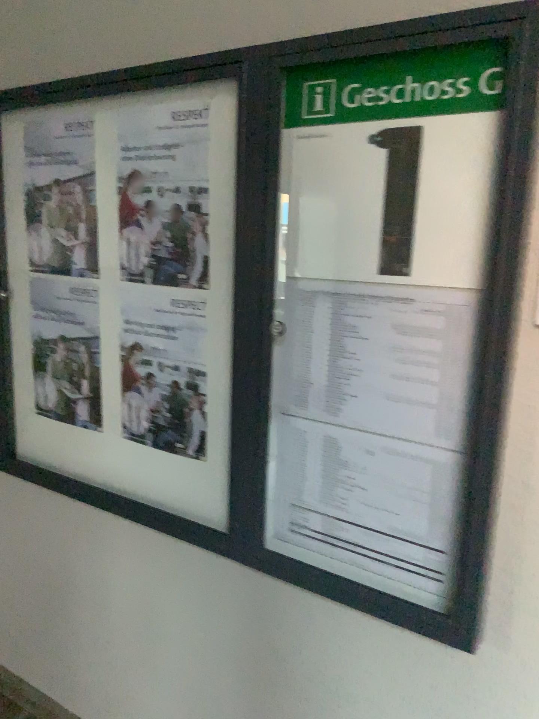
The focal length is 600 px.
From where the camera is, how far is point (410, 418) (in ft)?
3.88

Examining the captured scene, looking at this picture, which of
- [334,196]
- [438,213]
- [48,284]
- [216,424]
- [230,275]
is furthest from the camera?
[48,284]

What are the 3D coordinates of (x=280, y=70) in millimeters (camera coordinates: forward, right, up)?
(1213, 25, 571)

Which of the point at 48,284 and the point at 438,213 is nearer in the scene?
the point at 438,213

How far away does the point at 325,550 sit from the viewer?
1.33 m

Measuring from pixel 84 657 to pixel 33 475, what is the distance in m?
0.61

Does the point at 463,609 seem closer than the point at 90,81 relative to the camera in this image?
Yes

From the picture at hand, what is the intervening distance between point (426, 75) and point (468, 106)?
10 centimetres

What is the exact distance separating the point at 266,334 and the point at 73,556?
1.07 metres

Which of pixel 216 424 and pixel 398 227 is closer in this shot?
pixel 398 227

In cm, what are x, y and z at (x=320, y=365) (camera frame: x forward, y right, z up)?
(128, 11, -3)

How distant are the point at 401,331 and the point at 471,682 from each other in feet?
2.32

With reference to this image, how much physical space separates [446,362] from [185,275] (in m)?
0.66

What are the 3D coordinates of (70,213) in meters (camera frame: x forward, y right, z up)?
(1.64, -0.54, 0.38)

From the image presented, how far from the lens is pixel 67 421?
5.81 ft

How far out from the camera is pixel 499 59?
39.1 inches

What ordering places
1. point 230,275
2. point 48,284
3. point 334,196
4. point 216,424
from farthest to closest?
point 48,284, point 216,424, point 230,275, point 334,196

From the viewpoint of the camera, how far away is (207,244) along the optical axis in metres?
1.40

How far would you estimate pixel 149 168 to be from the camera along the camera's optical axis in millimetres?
1466

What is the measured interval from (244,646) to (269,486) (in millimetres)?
455

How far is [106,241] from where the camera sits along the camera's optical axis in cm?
158

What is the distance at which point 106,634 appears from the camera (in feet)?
5.97

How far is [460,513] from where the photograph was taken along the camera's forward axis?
1.13 metres
